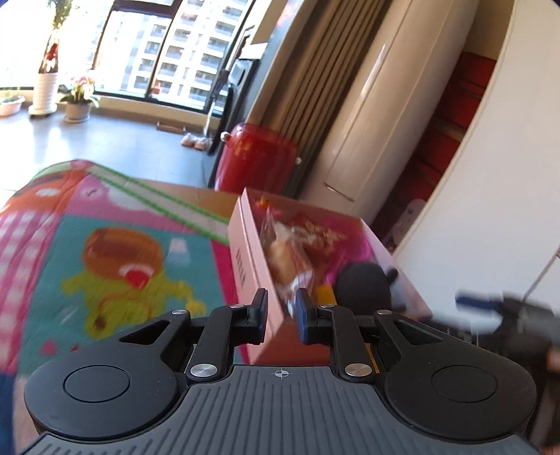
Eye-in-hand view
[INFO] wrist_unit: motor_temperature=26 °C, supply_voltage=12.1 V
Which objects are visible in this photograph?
The view includes a black gripper, an open pink box holding various items, a colourful mat, a red container, potted plants and a window.

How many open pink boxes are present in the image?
One open pink box.

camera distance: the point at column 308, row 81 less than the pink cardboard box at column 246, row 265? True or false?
False.

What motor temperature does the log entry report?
The log entry reports a motor temperature of 26 °C.

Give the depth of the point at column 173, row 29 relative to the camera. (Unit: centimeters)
The picture puts the point at column 173, row 29 at a depth of 184.2 centimetres.

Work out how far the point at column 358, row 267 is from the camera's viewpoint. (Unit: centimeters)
The depth of the point at column 358, row 267 is 27.1 centimetres.

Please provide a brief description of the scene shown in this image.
A black gripper is positioned in front of an open pink box of assorted items, which rests beside a colourful patterned mat in a room with potted plants near a window.

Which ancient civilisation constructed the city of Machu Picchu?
The Inca civilisation.

